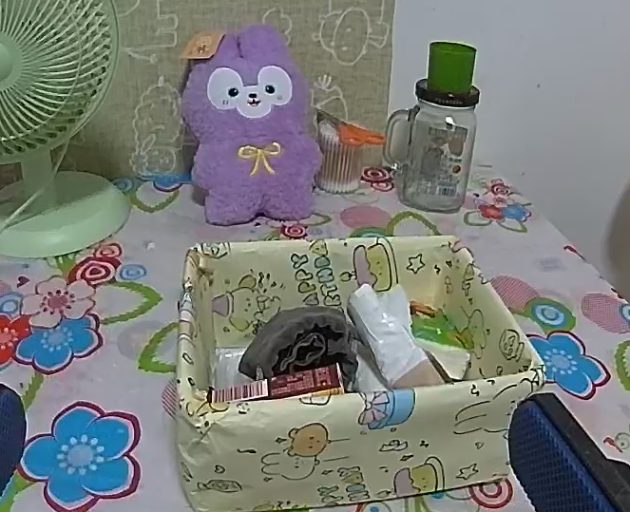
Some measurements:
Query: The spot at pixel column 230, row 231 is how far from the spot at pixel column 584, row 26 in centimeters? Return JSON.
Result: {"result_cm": 57.7}
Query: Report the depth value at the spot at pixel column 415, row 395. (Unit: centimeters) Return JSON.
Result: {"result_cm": 28.1}
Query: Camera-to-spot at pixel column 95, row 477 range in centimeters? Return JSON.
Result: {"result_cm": 33.2}
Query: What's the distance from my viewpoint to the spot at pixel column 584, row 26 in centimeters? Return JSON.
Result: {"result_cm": 72.7}
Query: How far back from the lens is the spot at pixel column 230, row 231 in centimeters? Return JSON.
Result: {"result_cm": 60.6}
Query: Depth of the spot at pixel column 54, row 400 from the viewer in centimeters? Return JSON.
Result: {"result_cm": 38.3}
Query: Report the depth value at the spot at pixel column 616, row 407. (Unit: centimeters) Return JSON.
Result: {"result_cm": 40.2}
